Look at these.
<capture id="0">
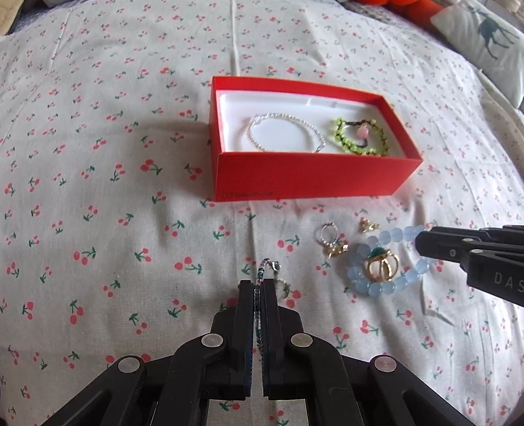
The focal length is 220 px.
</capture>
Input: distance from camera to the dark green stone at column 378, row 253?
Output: It's about 198 millimetres away.
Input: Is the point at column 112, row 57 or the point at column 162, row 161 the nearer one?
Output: It's the point at column 162, row 161.
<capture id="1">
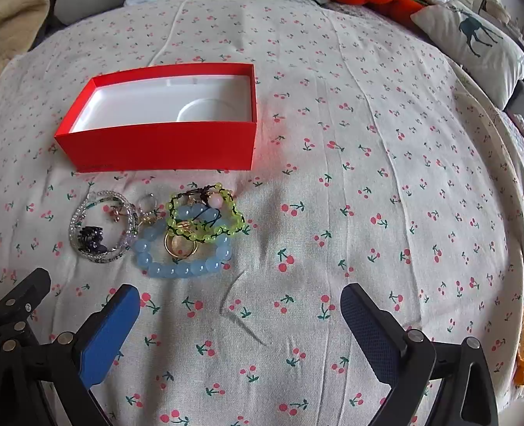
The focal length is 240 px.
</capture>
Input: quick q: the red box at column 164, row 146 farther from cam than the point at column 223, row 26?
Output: No
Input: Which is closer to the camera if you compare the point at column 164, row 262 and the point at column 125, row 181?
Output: The point at column 164, row 262 is closer to the camera.
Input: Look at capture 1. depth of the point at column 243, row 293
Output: Close to 157 millimetres.
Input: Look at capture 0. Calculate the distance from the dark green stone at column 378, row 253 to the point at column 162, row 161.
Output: Looks like 195 millimetres.
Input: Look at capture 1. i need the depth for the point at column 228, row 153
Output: Around 191 millimetres.
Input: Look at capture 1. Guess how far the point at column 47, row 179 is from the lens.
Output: The point at column 47, row 179 sits about 179 millimetres away.
